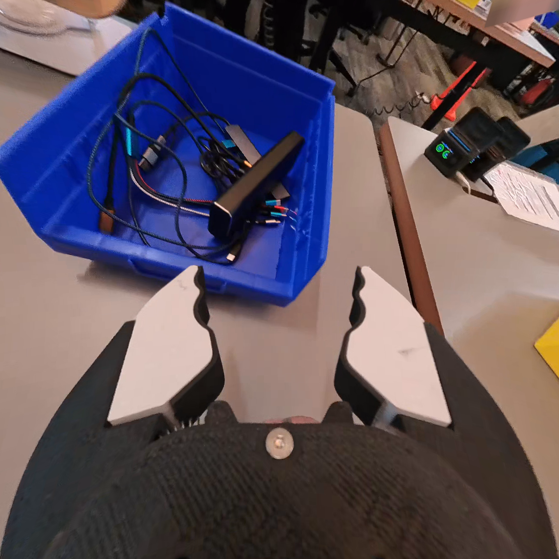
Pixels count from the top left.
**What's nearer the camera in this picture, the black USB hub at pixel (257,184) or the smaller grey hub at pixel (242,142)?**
The black USB hub is closest.

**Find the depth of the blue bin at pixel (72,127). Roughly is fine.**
Looks like 0.18 m.

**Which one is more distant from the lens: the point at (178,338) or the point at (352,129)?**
My answer is the point at (352,129).

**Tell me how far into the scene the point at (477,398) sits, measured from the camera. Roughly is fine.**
About 0.06 m.

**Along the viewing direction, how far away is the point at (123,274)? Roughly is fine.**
0.23 m or so.

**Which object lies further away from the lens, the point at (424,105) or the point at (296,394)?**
the point at (424,105)

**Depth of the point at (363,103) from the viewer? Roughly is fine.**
2.06 m from the camera.

